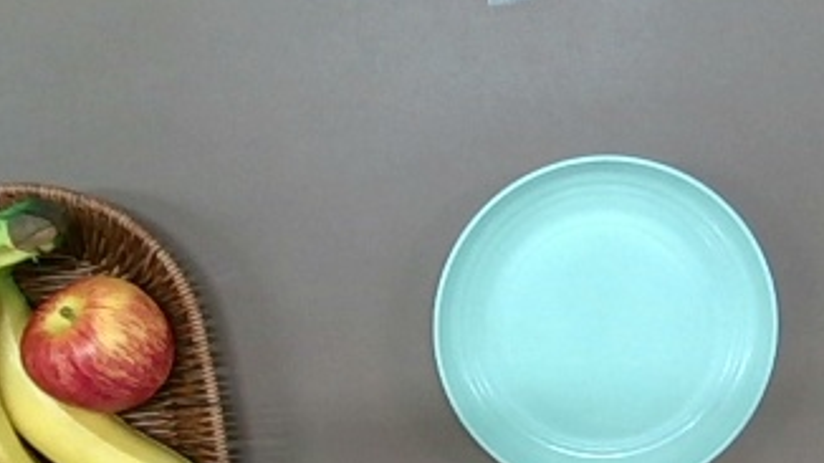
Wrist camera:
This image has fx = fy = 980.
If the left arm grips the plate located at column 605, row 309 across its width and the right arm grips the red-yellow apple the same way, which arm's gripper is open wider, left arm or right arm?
Left arm
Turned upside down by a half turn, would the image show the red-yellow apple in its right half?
Yes
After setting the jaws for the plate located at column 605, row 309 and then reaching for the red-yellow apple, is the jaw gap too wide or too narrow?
Too wide
